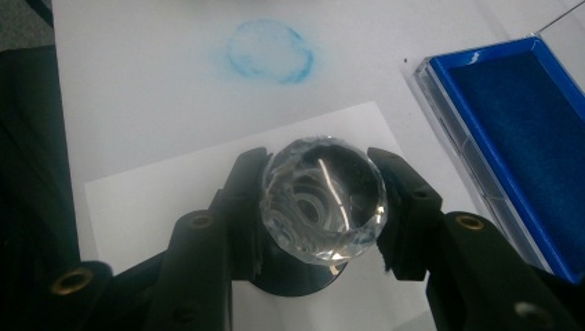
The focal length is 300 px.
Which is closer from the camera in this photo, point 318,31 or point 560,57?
point 318,31

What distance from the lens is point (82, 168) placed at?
0.428ft

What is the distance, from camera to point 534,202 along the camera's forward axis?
14.5 cm

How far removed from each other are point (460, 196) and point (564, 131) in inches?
2.86

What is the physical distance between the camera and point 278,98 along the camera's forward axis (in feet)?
0.522

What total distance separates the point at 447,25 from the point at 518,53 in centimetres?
4.6

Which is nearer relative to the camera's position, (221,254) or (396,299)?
(221,254)

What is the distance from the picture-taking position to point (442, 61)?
6.56 inches

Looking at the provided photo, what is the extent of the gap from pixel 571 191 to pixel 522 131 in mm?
37

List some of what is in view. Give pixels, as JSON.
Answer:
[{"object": "clear faceted knob", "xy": [324, 197]}]

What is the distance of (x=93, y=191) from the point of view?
0.128m

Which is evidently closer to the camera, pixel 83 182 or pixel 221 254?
pixel 221 254

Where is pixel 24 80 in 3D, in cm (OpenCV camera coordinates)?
(-21.6, -6.9, 24.1)

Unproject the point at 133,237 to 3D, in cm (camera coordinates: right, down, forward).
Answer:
(-6.6, 3.0, 12.4)

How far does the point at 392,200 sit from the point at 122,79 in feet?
0.461

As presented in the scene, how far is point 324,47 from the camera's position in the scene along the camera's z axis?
17.7 centimetres

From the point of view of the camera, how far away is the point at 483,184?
0.509 feet

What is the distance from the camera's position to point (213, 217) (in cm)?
7.4
